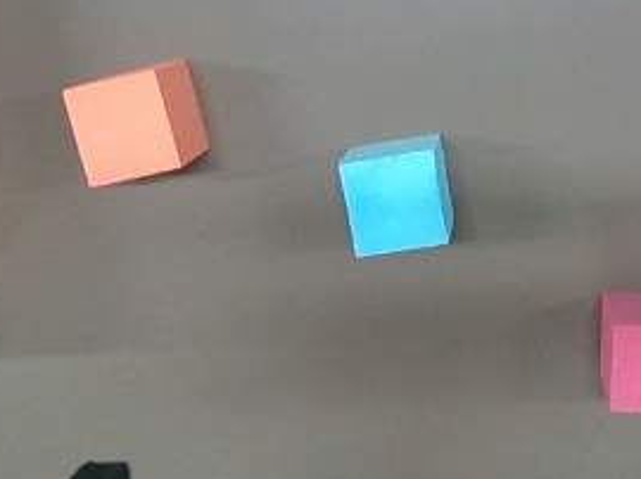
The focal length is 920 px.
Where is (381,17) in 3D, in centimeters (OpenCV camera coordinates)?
(3.9, -14.4, 58.7)

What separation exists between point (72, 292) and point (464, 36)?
12.85 inches

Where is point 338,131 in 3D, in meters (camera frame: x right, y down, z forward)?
(0.013, -0.072, 0.614)

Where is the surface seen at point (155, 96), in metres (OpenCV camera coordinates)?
(-0.097, -0.087, 0.566)

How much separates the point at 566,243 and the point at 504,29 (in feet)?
0.491

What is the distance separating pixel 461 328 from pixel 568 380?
8.4 cm

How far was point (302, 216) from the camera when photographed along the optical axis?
2.085 feet

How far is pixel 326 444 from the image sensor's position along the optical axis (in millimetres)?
682

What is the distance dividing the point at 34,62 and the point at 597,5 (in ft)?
1.225

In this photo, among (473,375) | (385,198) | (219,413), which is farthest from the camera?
(219,413)

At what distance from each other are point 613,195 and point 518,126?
3.10 inches

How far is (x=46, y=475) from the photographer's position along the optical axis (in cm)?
72.8

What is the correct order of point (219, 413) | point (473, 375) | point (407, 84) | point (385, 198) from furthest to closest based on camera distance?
point (219, 413) → point (473, 375) → point (407, 84) → point (385, 198)

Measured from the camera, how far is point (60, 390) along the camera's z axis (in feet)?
2.315

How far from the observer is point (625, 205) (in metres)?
0.593

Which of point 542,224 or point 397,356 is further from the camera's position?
point 397,356

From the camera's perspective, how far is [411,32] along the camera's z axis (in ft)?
1.921

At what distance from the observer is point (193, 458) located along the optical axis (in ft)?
2.308

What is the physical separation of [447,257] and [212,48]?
209 mm

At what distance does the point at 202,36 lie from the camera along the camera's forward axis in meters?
0.612

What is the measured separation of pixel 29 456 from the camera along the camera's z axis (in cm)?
72.6

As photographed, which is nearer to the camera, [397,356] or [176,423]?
[397,356]
